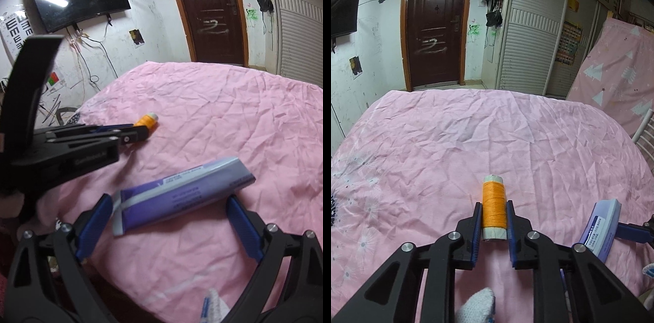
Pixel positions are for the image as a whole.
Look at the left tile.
Euclidean distance the spool at pixel x=147, y=121 to the purple box at pixel x=184, y=194 ... 11.1 cm
distance between pixel x=220, y=61 and pixel x=257, y=119 ... 238.1 cm
pixel x=154, y=201 to pixel x=284, y=197 straight line ... 10.9 cm
the purple box at pixel x=184, y=194 distance from viewpoint ... 10.7 cm
range pixel x=172, y=111 to pixel x=114, y=145 ... 12.1 cm
